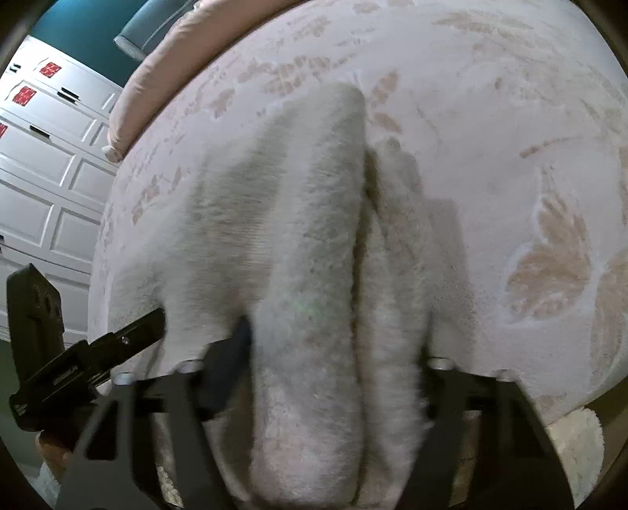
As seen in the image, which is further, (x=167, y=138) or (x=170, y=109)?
(x=170, y=109)

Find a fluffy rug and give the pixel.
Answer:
(577, 439)

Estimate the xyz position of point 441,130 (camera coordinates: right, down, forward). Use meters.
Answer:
(0.082, -0.081, 0.125)

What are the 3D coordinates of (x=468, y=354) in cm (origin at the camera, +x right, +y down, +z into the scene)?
(7.3, 4.6, 9.0)

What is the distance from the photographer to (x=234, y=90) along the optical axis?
0.302 m

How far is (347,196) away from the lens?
94mm

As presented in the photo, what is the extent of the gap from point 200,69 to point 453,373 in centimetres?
90.0

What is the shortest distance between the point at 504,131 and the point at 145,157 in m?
0.689

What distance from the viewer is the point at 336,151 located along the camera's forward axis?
0.094m

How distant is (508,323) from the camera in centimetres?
8.4

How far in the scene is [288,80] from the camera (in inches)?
9.12

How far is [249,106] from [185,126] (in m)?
0.202

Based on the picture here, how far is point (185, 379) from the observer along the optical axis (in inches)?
2.60

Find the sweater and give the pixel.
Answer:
[306,216]

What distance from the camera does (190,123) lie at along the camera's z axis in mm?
352

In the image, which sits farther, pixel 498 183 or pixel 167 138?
pixel 167 138

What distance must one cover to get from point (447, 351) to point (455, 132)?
0.422 feet

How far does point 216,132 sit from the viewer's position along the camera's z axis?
0.904 ft
